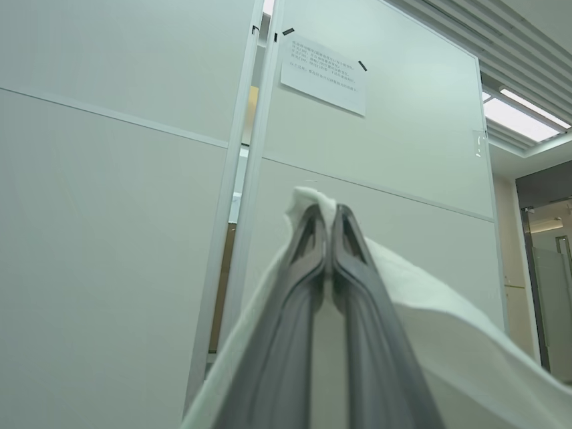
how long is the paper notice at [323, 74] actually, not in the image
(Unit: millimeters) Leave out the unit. 311
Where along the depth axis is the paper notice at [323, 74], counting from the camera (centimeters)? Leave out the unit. 103.1
